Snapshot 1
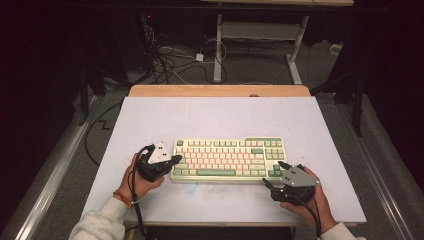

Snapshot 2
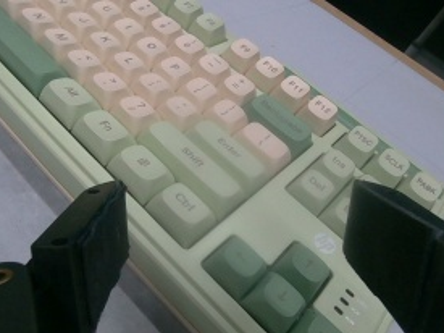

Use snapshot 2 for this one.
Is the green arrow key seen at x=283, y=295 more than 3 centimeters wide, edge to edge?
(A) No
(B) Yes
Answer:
A
